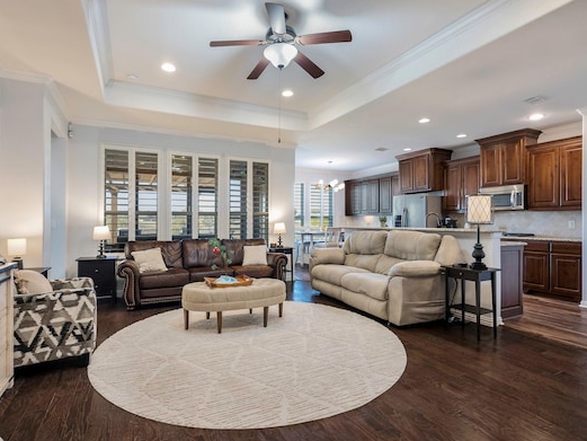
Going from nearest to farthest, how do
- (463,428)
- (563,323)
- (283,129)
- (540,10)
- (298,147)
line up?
1. (463,428)
2. (540,10)
3. (563,323)
4. (283,129)
5. (298,147)

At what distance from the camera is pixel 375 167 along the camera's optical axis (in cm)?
978

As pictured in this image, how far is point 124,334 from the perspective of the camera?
133 inches

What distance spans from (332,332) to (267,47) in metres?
2.94

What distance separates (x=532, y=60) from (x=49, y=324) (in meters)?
4.93

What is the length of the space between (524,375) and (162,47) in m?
4.51

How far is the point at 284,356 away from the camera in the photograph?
9.52 feet

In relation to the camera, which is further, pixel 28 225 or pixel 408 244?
pixel 408 244

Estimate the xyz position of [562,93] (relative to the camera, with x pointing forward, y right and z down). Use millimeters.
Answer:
(4262, 3311, -1573)

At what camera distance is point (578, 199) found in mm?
5331

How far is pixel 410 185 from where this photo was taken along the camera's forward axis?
7.75 meters

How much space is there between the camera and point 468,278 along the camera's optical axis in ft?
12.1

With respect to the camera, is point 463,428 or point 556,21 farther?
point 556,21

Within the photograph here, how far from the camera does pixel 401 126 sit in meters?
5.55

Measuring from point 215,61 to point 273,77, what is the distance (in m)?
0.77

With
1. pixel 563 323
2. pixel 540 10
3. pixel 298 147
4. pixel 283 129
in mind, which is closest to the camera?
pixel 540 10

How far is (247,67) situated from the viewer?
395 cm

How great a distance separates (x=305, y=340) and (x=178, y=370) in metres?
1.27

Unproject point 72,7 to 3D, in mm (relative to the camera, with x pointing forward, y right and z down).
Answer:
(2378, -1656, -1593)

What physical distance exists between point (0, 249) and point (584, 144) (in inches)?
303

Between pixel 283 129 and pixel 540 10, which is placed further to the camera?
pixel 283 129

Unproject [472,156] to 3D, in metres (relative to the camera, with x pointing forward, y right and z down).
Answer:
(6.86, 3.59, -1.30)

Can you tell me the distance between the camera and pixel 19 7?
7.75 ft
